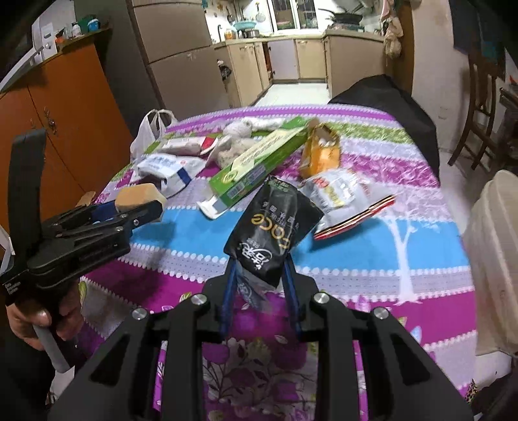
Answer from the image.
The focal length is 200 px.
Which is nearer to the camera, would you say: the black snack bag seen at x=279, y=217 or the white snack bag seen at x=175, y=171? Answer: black snack bag
